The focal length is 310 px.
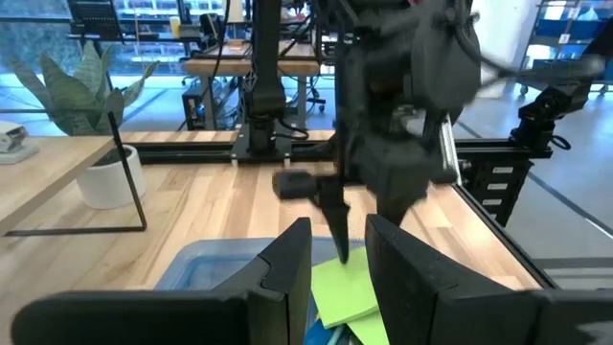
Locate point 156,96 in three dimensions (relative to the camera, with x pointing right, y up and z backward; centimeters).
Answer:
(-187.5, 97.6, -378.8)

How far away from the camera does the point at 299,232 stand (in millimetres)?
90

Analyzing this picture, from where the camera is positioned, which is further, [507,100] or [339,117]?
[507,100]

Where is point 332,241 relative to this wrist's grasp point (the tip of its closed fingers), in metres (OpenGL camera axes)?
(0.018, -0.062, -0.270)

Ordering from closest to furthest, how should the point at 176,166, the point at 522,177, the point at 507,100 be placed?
1. the point at 176,166
2. the point at 522,177
3. the point at 507,100

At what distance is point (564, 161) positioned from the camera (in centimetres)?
265.8

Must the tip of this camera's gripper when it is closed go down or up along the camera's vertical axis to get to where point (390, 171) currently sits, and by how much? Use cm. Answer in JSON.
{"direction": "up", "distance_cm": 2.3}

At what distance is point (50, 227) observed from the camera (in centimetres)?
45.0

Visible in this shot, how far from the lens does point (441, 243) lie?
1.427ft

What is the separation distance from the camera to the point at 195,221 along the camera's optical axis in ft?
1.544

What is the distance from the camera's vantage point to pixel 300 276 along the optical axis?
7.1 centimetres

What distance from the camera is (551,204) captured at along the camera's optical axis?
206.3 centimetres

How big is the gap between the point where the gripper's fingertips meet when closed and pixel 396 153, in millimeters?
149

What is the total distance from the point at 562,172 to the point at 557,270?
131.0 cm

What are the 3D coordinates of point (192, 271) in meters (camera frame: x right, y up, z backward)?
(-0.144, -0.118, -0.380)

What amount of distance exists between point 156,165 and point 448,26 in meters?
0.593

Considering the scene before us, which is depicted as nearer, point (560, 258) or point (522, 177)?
point (522, 177)

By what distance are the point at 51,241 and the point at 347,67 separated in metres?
0.458

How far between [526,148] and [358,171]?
0.604 meters

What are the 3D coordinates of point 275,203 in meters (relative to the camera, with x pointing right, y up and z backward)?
(-0.057, -0.046, -0.520)

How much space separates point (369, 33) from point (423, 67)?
67 mm

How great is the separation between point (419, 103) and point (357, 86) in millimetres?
67

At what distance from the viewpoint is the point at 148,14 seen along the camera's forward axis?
3.379 metres

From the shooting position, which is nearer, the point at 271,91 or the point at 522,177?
the point at 271,91

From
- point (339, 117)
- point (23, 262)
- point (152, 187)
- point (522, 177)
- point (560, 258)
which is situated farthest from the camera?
point (560, 258)

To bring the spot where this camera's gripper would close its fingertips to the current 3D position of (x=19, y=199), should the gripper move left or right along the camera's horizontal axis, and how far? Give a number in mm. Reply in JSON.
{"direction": "left", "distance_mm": 250}

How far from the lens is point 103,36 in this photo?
3.317 meters
